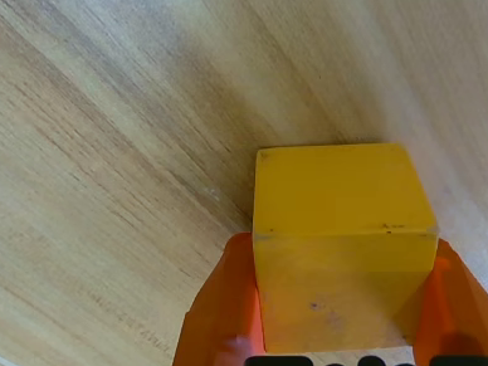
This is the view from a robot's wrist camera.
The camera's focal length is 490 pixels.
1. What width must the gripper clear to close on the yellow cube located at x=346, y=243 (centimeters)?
The width across the yellow cube located at x=346, y=243 works out to 4.2 centimeters.
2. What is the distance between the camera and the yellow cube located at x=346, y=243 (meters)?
The distance from the camera to the yellow cube located at x=346, y=243 is 0.110 meters.
